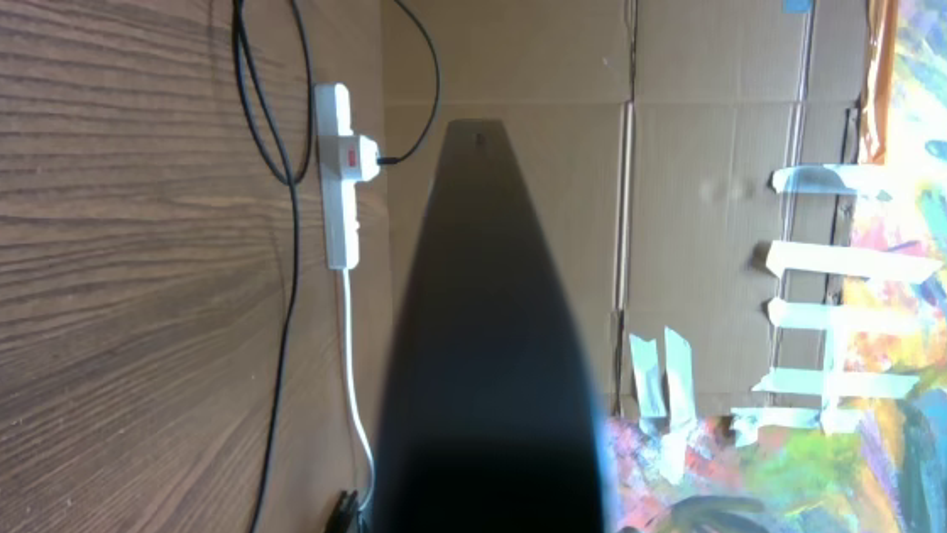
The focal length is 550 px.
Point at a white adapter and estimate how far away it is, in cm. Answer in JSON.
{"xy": [349, 153], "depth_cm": 59.0}
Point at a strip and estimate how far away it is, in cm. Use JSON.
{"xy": [804, 256], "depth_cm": 103.3}
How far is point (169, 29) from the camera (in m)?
0.324
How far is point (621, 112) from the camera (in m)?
0.980
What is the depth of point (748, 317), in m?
1.056
